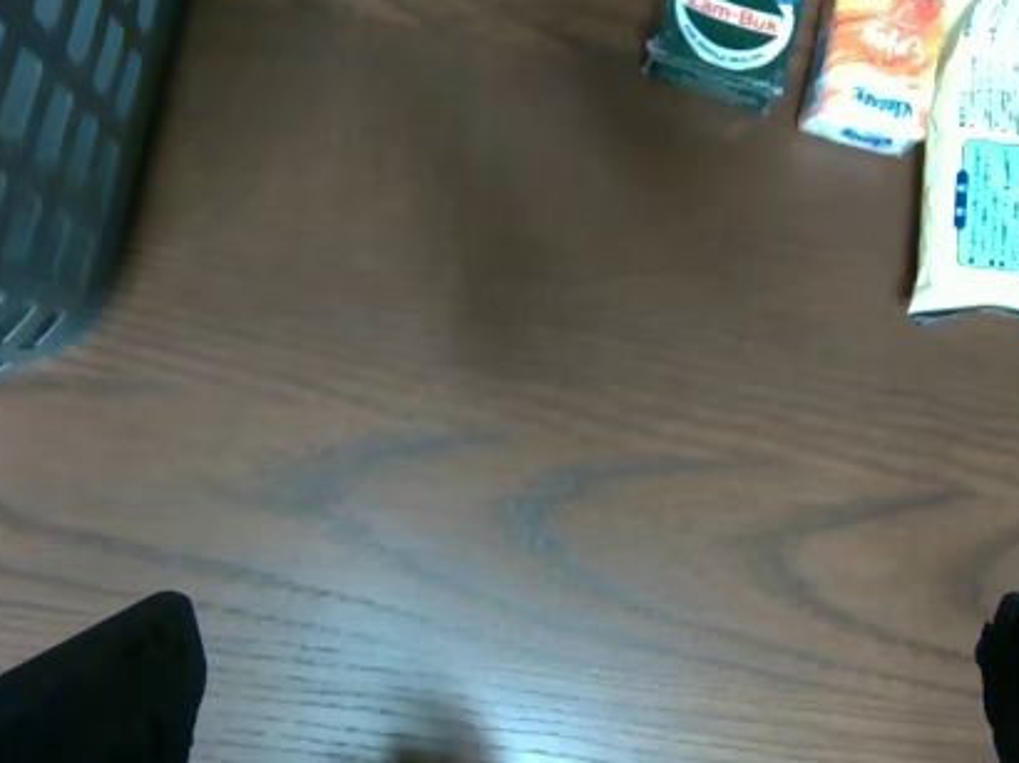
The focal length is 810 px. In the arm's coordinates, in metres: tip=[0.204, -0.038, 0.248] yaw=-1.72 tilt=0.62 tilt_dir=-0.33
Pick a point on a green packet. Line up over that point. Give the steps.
Green packet: at (719, 48)
Spot straight below the gripper: (501, 526)
Offset right in the picture ≈ 0.090 m
Offset up in the picture ≈ 0.212 m
Picture right, in the arm's axes = (cos(yaw), sin(yaw)) = (cos(-1.72), sin(-1.72)) = (-0.149, -0.989)
Picture up, in the arm's axes = (-sin(yaw), cos(yaw)) = (0.989, -0.149)
Move = offset right × picture right + offset up × picture up = 0.090 × (-0.149, -0.989) + 0.212 × (0.989, -0.149) = (0.196, -0.121) m
Target = tip + move = (0.204, -0.038) + (0.196, -0.121) = (0.400, -0.159) m
Distance to move = √(0.196² + (-0.121)²) = 0.230 m
Already lined up (within 0.02 m)? 0.230 ≥ 0.02, so no
